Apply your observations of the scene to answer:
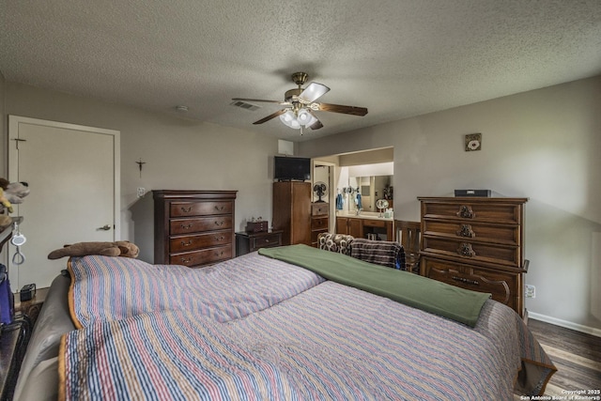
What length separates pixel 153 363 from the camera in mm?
631

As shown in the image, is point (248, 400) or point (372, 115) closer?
point (248, 400)

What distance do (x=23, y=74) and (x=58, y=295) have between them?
8.24 ft

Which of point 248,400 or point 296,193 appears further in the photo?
point 296,193

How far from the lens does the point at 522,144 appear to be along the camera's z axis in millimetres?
2742

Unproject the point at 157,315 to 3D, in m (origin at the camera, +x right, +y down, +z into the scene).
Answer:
(-0.53, 0.42, 0.90)

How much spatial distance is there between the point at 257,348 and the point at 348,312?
0.54m

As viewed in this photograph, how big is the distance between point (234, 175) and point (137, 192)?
146 cm

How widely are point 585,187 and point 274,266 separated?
313 centimetres

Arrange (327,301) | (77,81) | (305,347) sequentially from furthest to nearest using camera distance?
(77,81)
(327,301)
(305,347)

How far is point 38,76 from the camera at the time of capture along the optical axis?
234 cm

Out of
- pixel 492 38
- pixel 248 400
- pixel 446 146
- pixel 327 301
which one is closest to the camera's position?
pixel 248 400

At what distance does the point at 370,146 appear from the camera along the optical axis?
161 inches

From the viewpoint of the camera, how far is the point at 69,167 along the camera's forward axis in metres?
2.77

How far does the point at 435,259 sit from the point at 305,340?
2.32 metres

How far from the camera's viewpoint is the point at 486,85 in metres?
2.56

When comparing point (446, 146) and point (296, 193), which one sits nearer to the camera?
point (446, 146)

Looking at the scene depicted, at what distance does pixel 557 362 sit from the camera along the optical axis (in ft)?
6.49

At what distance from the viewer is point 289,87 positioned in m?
2.61

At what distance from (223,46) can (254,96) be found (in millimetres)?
931

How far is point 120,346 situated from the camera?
692 millimetres

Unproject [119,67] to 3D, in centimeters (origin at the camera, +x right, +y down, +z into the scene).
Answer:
(-161, -119, 218)

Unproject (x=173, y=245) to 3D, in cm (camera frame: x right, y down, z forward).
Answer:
(-157, 56, 302)
